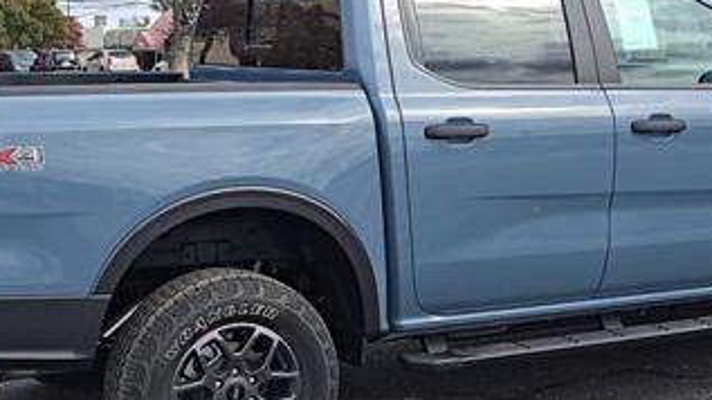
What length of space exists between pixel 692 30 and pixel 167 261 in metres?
2.33

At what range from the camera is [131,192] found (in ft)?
12.5

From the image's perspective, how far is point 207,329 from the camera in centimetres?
394

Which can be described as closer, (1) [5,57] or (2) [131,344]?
(2) [131,344]

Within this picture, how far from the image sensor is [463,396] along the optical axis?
17.3 ft

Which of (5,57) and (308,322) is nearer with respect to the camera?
(308,322)

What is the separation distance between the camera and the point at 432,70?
14.4ft

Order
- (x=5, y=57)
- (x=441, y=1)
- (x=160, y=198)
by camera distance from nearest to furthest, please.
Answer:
(x=160, y=198)
(x=441, y=1)
(x=5, y=57)

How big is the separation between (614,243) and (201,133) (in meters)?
1.70

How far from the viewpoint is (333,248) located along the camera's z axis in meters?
4.26

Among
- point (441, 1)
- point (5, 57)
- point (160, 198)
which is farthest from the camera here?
point (5, 57)

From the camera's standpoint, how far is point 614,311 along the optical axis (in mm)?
4819

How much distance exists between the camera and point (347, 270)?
4291mm

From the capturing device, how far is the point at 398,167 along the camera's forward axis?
4219 millimetres

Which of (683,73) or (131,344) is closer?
(131,344)

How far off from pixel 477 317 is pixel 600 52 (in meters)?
1.13

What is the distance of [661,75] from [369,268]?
4.93 ft

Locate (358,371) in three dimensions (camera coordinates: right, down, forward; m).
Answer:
(0.01, 0.79, 5.65)

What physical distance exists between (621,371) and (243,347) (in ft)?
7.36

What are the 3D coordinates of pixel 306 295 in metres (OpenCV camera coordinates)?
(-0.18, 0.35, 4.58)

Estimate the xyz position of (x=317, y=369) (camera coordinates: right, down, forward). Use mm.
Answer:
(-128, 568, 4131)

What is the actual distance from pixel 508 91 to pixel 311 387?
50.6 inches

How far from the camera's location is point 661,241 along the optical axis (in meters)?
4.80
